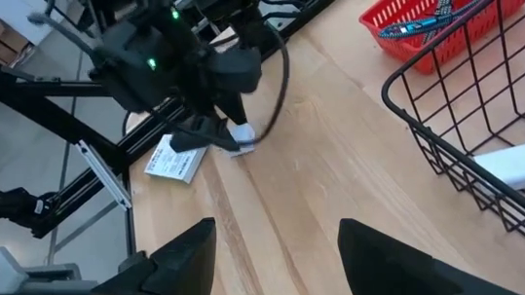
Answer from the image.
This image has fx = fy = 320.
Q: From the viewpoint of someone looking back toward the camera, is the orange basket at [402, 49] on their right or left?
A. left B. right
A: A. left
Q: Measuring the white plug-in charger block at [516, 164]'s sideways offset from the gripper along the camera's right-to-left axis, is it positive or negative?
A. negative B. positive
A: A. negative
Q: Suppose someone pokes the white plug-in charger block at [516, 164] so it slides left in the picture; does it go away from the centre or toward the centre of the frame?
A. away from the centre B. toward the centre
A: B. toward the centre
